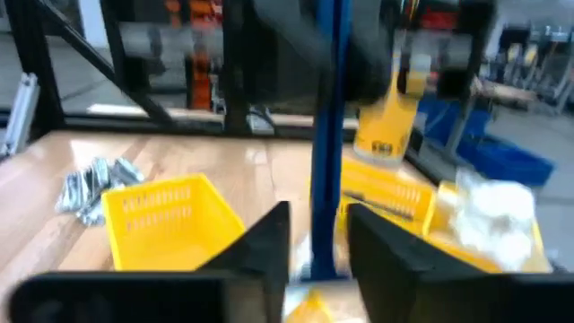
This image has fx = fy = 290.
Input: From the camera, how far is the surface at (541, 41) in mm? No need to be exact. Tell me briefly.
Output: About 4310 mm from the camera.
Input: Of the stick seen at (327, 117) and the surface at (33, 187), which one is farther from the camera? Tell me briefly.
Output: The surface at (33, 187), by depth.
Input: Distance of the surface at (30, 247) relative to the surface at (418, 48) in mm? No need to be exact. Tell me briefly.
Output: I get 407 mm.
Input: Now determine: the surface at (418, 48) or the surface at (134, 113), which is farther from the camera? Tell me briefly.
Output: The surface at (134, 113) is farther.
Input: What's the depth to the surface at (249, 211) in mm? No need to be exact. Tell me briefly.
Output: 410 mm from the camera.
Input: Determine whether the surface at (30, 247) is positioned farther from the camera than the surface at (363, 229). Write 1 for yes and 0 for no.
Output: 1
